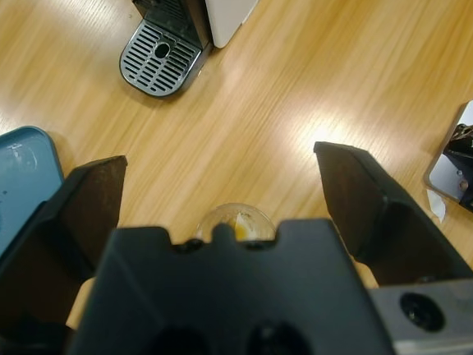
the perforated metal drip grille near (x=158, y=59) broader than 200 mm nope
How far off is the perforated metal drip grille near (x=158, y=59) from whoever took this picture (millimeters)? Maybe 278 mm.
